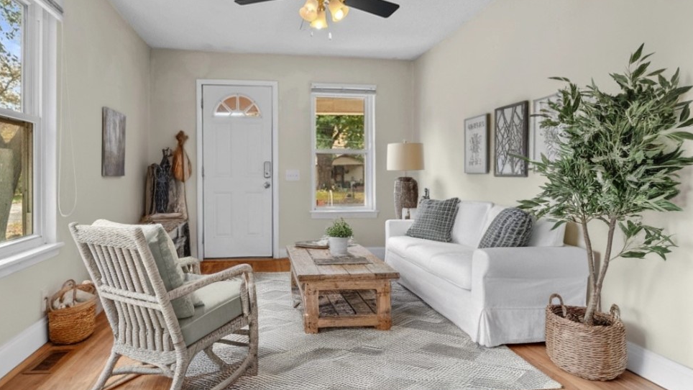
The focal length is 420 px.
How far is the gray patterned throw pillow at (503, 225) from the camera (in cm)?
282.2
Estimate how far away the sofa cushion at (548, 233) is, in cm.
280.7
